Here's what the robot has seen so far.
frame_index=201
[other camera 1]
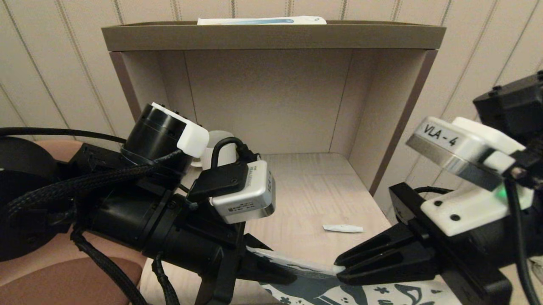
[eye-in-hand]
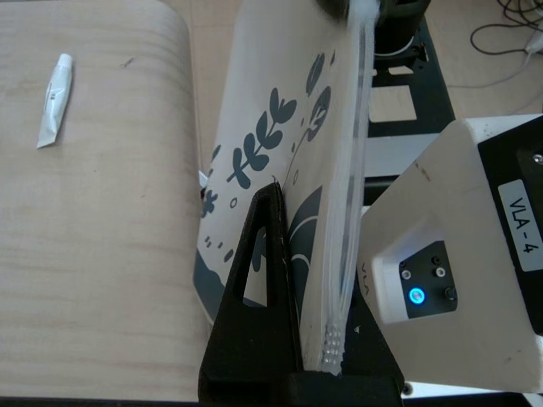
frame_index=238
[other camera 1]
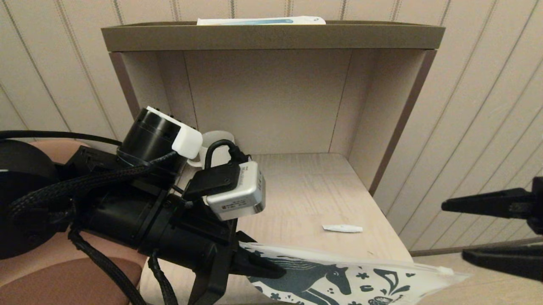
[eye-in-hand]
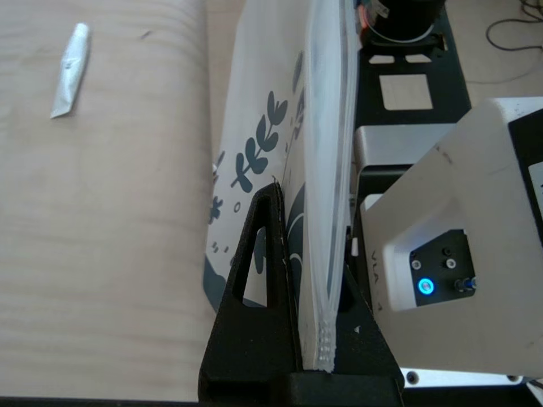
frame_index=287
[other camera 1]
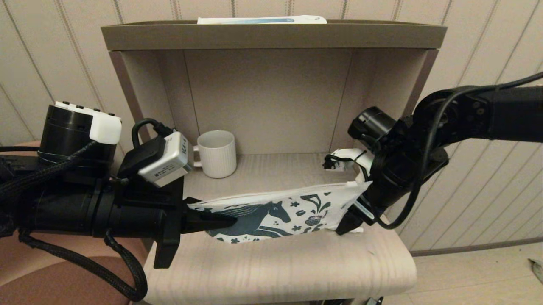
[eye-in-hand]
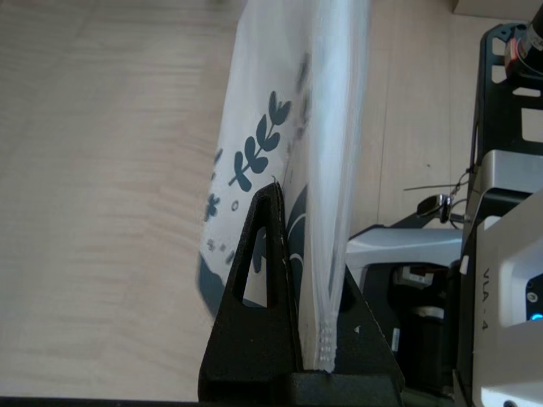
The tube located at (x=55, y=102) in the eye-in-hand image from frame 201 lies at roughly 25.0 centimeters from the camera.
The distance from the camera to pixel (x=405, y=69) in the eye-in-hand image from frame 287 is 131.8 centimeters.
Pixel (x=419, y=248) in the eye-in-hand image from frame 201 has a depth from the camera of 32.9 centimeters.
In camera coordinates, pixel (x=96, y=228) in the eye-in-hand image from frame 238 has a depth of 21.8 centimeters.
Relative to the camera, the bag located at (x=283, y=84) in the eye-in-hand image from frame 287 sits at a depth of 13.9 centimeters.
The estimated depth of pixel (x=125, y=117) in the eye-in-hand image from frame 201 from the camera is 25.8 centimeters.
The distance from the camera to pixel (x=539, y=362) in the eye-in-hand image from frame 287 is 27.0 centimeters.
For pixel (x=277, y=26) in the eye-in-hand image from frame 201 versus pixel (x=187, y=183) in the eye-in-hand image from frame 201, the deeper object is pixel (x=187, y=183) in the eye-in-hand image from frame 201.
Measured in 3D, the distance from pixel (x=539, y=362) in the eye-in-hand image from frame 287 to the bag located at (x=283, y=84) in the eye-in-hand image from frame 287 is 27.7 centimeters.
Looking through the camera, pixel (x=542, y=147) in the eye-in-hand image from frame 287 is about 44.8 centimeters away.
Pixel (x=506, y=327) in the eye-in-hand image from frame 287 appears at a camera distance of 32.4 centimeters.
